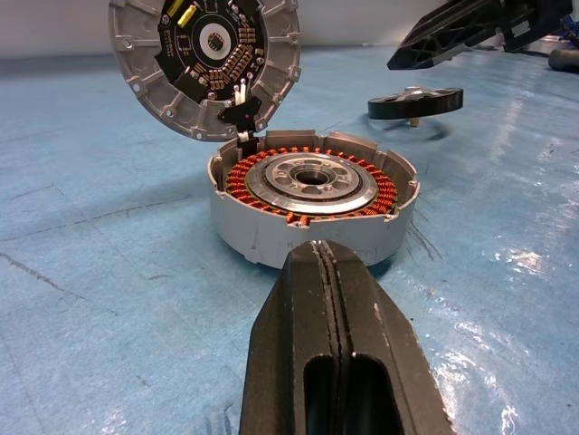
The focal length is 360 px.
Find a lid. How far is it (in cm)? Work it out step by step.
Location: (184, 52)
Edge pixels: (121, 70), (299, 70)
Size in pixels = 299 − 121 = 178 px
Real size ≈ 9.0 cm
Distance from the camera = focal length × real size ÷ size in pixels = 360 × 9.0 ÷ 178 = 18.2 cm
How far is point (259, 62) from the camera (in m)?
0.187
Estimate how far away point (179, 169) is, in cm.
23.2
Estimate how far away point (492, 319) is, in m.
0.143
